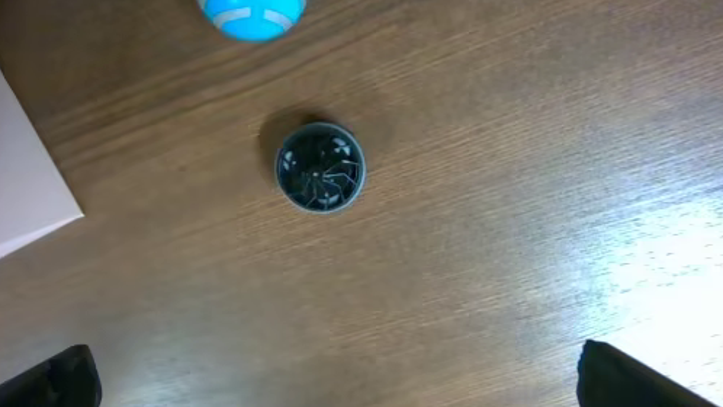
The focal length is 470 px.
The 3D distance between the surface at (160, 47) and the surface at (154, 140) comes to 2.3 in.
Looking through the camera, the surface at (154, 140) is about 11.6 in away.
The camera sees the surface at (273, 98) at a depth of 11.2 in.
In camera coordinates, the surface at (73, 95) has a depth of 11.5 in.
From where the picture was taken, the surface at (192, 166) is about 11.7 in away.
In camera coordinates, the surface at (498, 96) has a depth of 10.9 in.
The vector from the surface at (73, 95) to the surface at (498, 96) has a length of 10.5 in.
